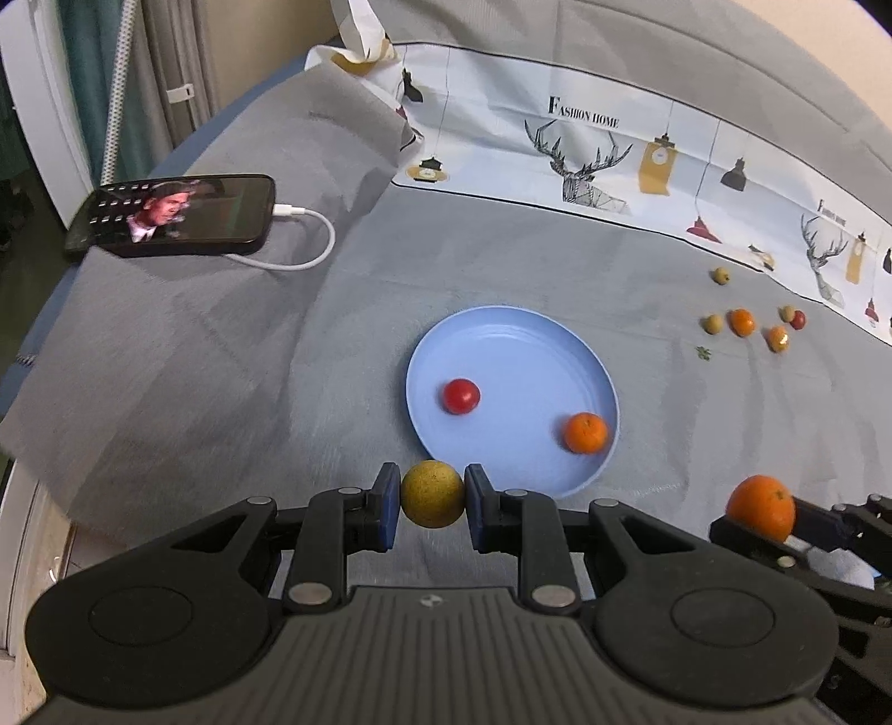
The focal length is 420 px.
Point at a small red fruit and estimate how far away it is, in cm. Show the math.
Position in the image: (460, 394)
Endpoints: (442, 396), (480, 396)
Apparent size = 480 - 442 = 38 px
Physical size: about 3.2 cm
Depth = focal length * physical size / apparent size = 420 * 3.2 / 38 = 35.4 cm
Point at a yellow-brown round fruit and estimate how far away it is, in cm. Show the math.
Position in the image: (432, 489)
Endpoints: (432, 460), (432, 528)
Apparent size = 528 - 460 = 68 px
Physical size: about 2.2 cm
Depth = focal length * physical size / apparent size = 420 * 2.2 / 68 = 13.6 cm
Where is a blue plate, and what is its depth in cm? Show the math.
Position in the image: (534, 373)
Endpoints: (413, 354), (615, 445)
Apparent size = sqrt((615 - 413)^2 + (445 - 354)^2) = 222 px
Physical size: about 20.0 cm
Depth = focal length * physical size / apparent size = 420 * 20.0 / 222 = 37.8 cm
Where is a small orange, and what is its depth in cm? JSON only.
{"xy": [763, 504], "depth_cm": 12.9}
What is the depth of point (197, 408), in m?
0.201
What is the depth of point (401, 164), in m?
0.564
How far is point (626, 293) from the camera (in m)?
0.481
